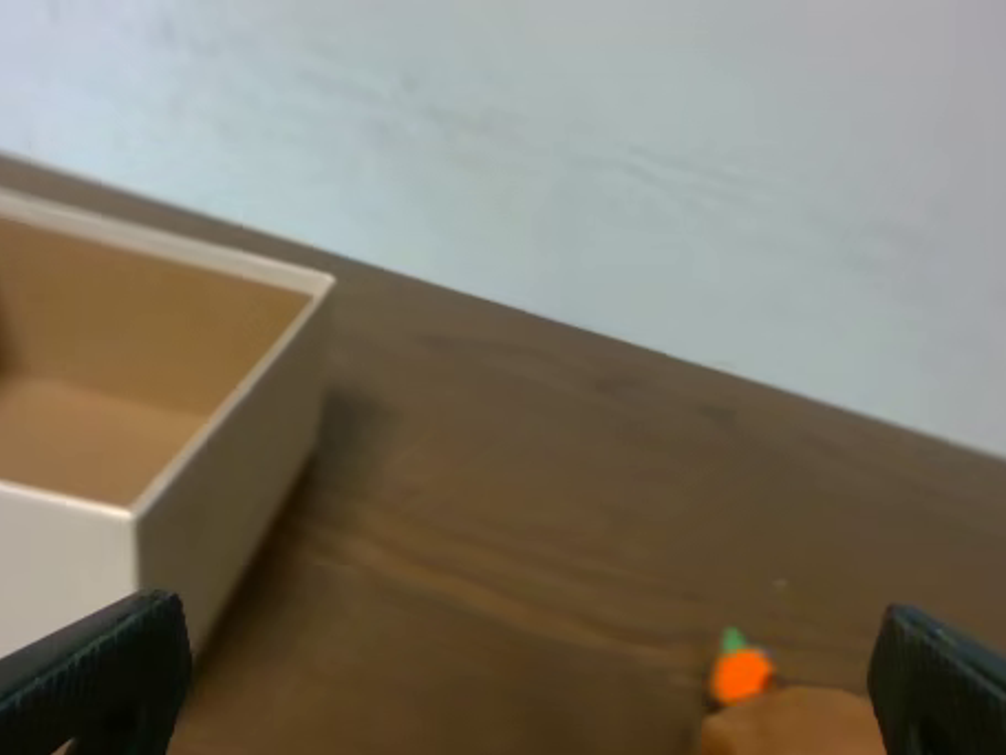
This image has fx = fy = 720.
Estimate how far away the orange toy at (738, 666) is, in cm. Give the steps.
Physical size ≈ 2.6 cm
Opposite edges: (712, 696), (756, 647)
Size in pixels = √((756 - 712)² + (696 - 647)²) = 66 px
Depth = focal length · physical size / size in pixels = 720 · 2.6 / 66 = 28.4 cm
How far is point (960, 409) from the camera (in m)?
0.594
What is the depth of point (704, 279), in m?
0.583
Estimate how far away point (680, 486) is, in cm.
45.2
